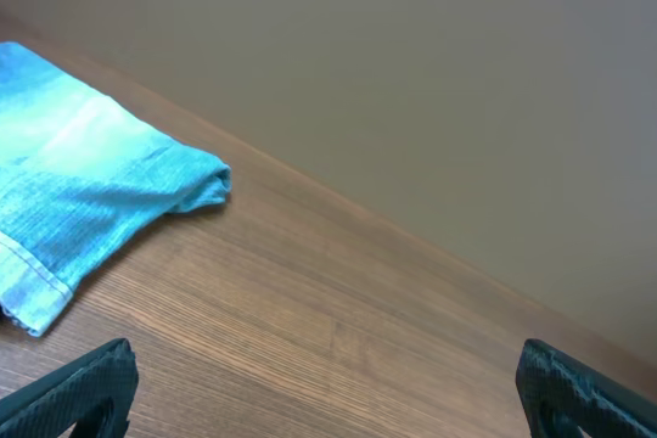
Query: Lateral offset direction of the shorts at (x=51, y=183) relative to the TCP: left or right?
Result: left
Query: how far is the shorts at (x=51, y=183) in front of gripper along the direction its pointing
In millimeters, please. Just the number.
Result: 188
